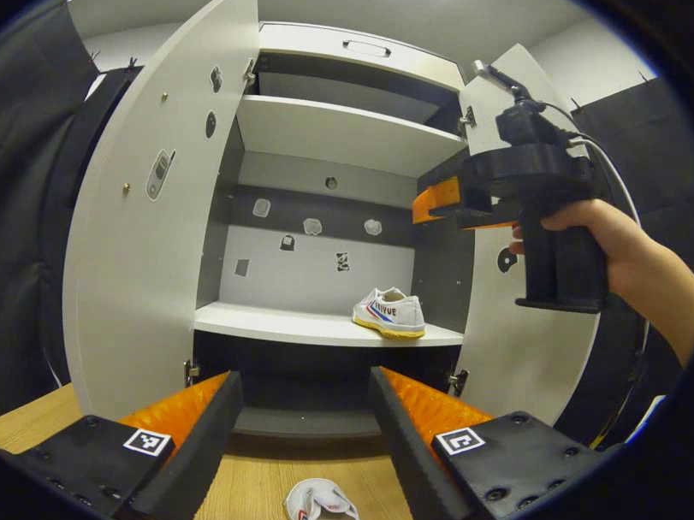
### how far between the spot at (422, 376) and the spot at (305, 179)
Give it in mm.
633

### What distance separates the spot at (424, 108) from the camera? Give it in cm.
61

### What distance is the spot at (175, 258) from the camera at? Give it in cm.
27

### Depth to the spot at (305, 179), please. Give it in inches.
27

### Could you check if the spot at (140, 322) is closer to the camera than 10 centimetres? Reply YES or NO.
NO.

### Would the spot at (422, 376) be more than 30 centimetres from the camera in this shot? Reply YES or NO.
YES.

